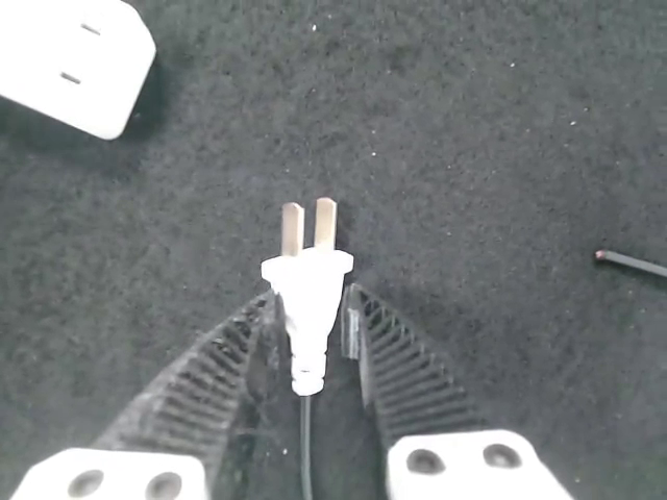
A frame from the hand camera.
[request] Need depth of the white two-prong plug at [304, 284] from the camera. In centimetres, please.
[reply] 11.7 centimetres
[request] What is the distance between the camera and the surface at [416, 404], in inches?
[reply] 3.4 inches
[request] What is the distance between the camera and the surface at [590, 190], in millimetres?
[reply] 138 millimetres
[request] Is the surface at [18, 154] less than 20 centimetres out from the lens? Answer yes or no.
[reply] yes
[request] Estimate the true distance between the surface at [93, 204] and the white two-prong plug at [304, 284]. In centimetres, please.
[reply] 5.9 centimetres
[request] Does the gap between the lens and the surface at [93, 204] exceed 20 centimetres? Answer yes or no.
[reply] no
